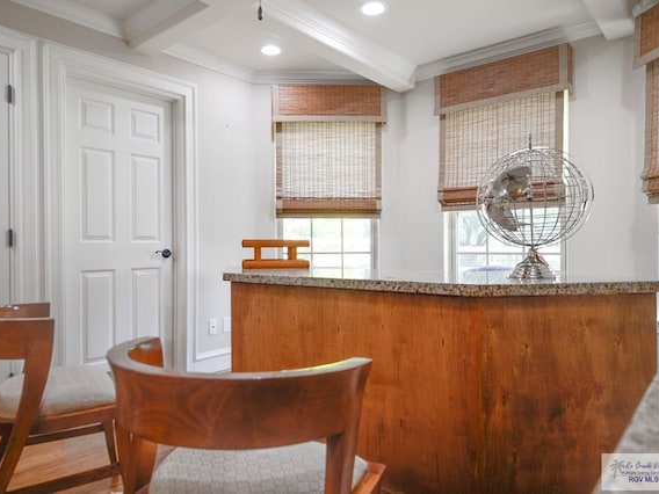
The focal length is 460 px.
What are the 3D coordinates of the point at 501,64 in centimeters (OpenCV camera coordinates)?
(124, -132, 338)

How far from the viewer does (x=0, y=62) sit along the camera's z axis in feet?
7.93

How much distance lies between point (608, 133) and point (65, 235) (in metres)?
3.41

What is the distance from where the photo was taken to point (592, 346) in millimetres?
1350

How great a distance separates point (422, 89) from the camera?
151 inches

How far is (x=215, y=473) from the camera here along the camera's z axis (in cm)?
86

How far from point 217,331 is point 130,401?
2.98 metres

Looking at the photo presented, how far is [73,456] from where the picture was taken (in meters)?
2.11

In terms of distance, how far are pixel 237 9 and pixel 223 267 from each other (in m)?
1.84

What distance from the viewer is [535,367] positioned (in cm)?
132

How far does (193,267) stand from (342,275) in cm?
197

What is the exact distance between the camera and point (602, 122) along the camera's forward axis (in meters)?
3.01

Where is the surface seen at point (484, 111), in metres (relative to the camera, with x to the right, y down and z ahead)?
(1.15, -1.01, 3.49)

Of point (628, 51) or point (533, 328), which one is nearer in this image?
point (533, 328)

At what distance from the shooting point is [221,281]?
3583mm

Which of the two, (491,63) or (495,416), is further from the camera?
(491,63)

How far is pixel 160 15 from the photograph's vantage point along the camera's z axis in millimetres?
2676

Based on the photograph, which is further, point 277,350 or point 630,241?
point 630,241

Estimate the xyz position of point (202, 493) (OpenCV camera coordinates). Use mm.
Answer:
(-223, 432, 805)

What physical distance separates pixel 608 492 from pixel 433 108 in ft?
12.4

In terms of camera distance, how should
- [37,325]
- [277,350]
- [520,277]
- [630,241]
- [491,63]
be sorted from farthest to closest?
[491,63], [630,241], [277,350], [520,277], [37,325]

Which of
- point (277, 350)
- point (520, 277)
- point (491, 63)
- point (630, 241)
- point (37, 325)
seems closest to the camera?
point (37, 325)

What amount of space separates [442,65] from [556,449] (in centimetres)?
308
